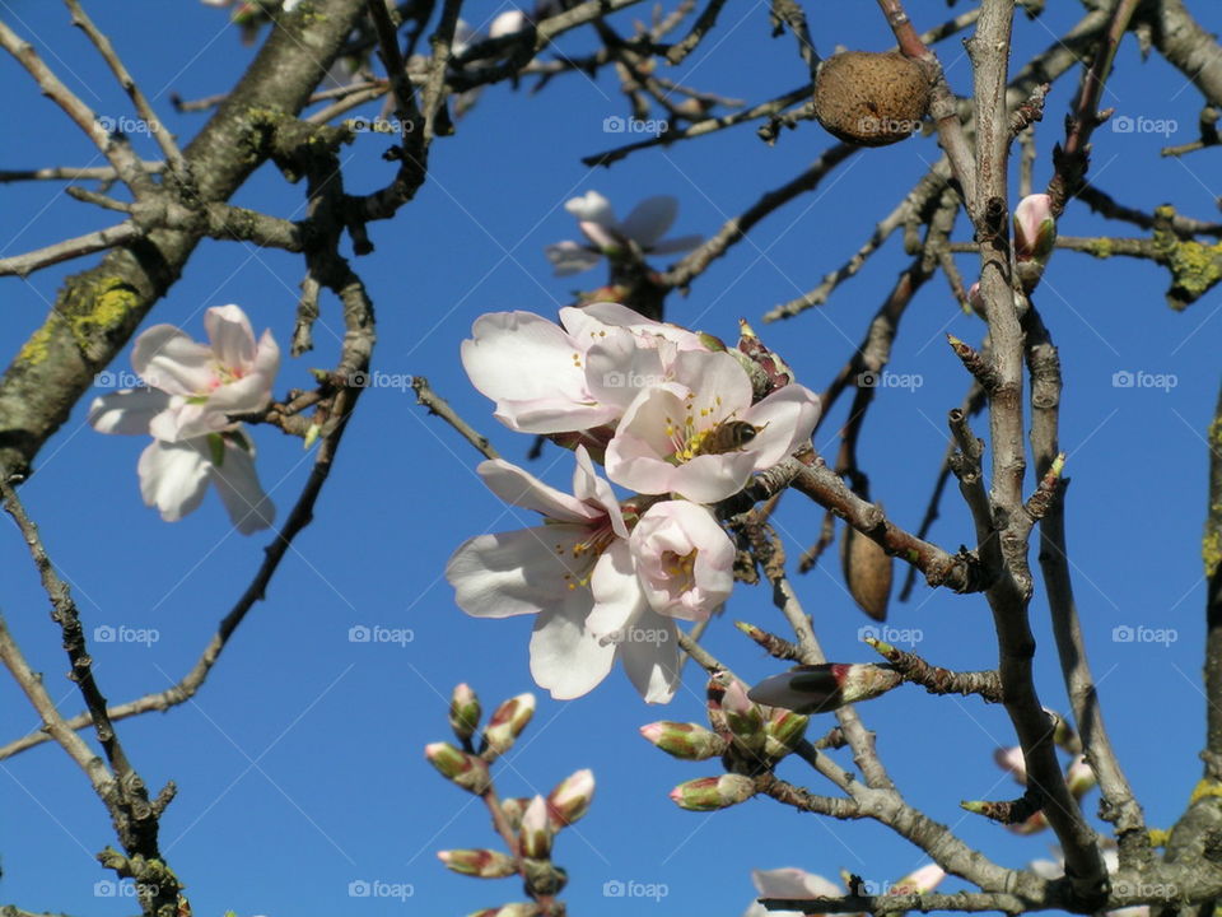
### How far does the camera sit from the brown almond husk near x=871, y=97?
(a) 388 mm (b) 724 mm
a

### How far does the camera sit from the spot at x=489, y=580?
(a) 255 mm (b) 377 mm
b

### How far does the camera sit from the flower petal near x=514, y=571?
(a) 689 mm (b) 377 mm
b

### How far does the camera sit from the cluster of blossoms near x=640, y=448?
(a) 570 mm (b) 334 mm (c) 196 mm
b

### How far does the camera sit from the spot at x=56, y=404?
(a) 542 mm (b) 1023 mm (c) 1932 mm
a

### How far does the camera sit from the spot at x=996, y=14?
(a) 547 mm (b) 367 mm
b

